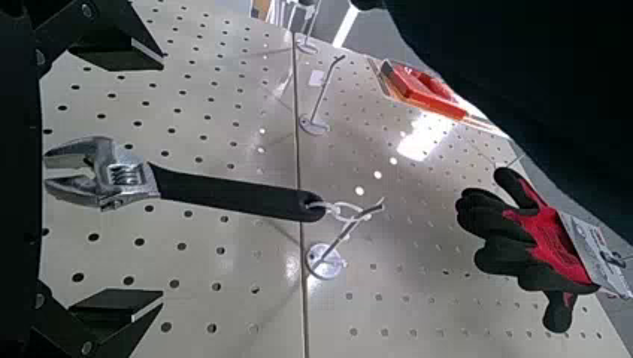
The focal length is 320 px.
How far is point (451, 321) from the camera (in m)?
0.298
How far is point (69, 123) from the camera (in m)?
0.266
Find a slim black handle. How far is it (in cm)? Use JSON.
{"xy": [273, 202], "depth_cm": 19.0}
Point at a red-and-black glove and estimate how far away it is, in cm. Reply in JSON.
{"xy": [529, 252], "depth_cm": 25.9}
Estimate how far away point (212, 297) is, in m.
0.230
